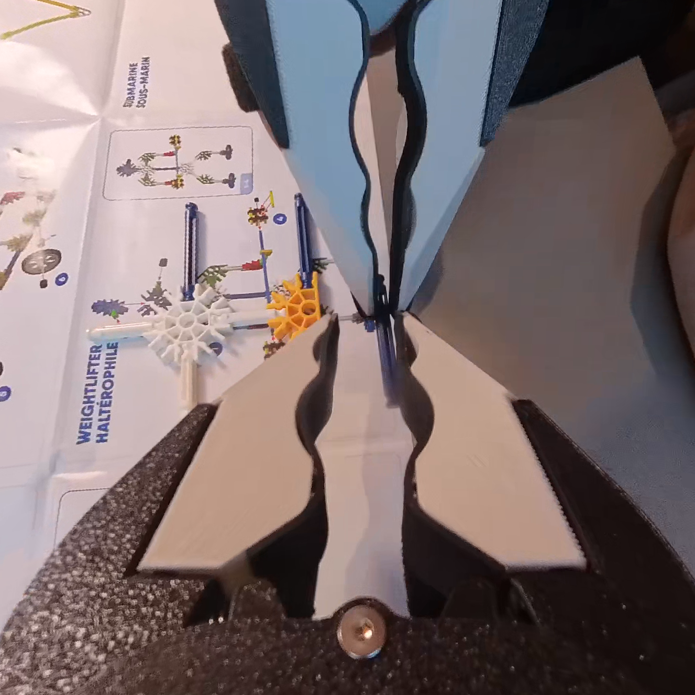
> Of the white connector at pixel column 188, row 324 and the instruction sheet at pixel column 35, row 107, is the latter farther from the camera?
Yes.
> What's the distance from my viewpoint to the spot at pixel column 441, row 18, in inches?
It's 4.6 inches away.
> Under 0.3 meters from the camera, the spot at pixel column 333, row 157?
Yes.
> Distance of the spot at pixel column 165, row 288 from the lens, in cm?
Looks like 20.5 centimeters.
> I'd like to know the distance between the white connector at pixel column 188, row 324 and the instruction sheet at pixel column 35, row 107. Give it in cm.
Best guess: 16.5 centimeters.
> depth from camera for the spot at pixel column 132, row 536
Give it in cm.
Close to 6.9 centimeters.
